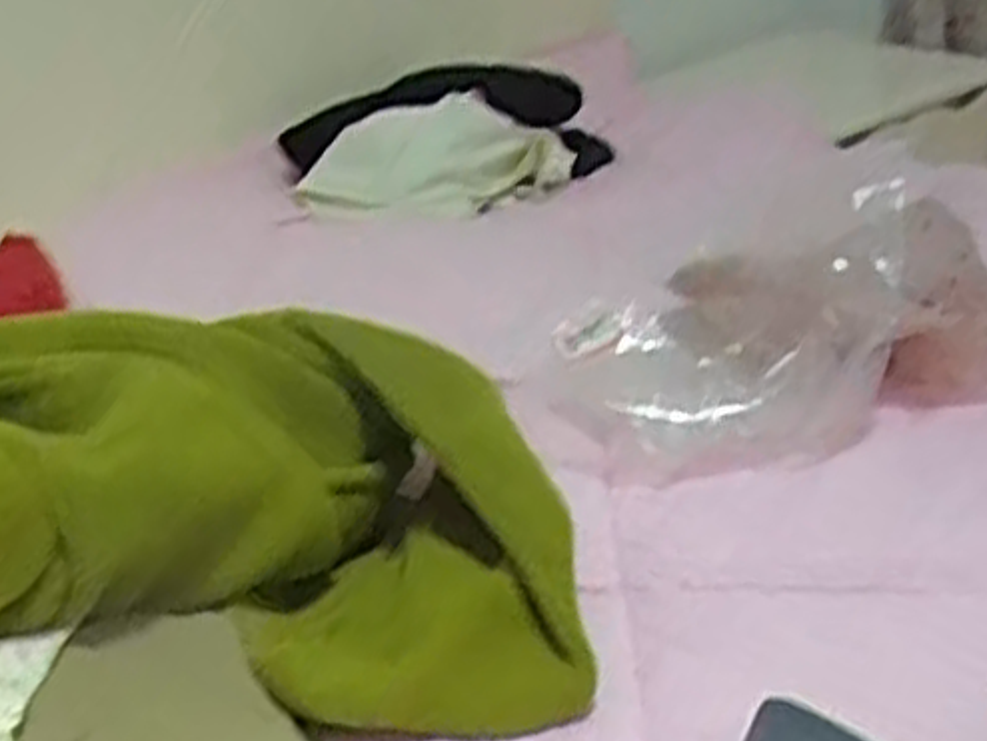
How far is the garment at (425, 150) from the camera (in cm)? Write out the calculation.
Edge pixels: (292, 190), (584, 101)
Actual span ≈ 33.9 cm
Span in pixels = √((584 - 292)² + (190 - 101)²) = 305 px
Focal length ≈ 1390 px
Distance from the camera = focal length × actual span / span in pixels = 1390 × 33.9 / 305 = 154.5 cm
